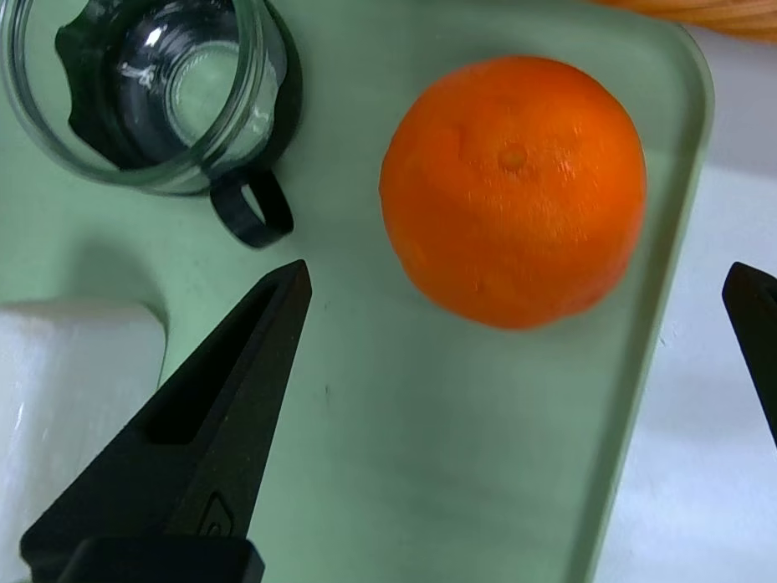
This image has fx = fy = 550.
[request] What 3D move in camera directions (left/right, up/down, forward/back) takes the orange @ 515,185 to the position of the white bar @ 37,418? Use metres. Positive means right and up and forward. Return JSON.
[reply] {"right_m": -0.136, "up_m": -0.060, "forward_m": 0.031}
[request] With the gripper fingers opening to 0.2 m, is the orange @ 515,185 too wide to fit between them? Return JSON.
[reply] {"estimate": false}
